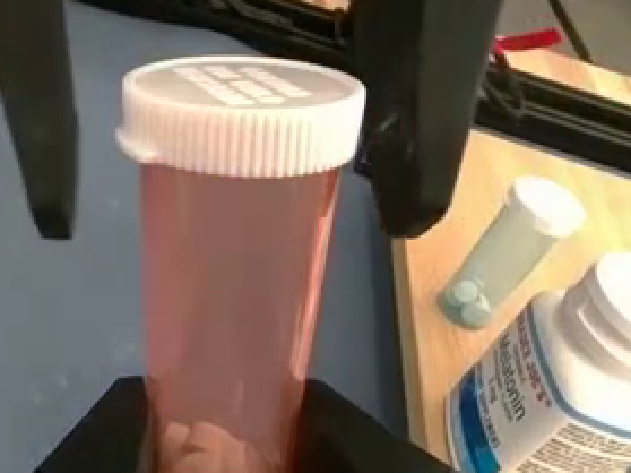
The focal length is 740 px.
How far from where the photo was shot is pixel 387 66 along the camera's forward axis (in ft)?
0.272

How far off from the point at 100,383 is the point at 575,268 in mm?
205

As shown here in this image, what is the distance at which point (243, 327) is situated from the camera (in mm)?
81

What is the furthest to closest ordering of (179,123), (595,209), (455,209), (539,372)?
(595,209) > (455,209) > (539,372) > (179,123)

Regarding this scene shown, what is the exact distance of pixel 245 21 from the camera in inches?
18.56

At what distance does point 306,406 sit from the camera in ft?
0.314

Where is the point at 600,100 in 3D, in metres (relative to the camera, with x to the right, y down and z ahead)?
(0.184, -0.089, 0.545)

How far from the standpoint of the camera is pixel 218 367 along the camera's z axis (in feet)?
0.275

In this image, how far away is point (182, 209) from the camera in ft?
0.249

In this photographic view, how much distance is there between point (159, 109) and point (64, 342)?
0.216m

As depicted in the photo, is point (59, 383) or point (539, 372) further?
point (59, 383)

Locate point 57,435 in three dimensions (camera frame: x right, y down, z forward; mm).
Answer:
(-88, 68, 237)

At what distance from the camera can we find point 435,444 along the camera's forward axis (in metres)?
0.239

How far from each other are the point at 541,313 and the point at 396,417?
4.21 inches

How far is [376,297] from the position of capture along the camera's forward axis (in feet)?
1.138

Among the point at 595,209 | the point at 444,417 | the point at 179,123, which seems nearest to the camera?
the point at 179,123

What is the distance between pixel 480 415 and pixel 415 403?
0.111ft

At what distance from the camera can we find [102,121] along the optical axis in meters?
0.364

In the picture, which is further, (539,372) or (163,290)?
(539,372)

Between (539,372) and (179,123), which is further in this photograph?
(539,372)

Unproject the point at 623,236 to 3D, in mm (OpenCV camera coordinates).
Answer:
(136, 1, 369)

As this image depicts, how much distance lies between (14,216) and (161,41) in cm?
17.6
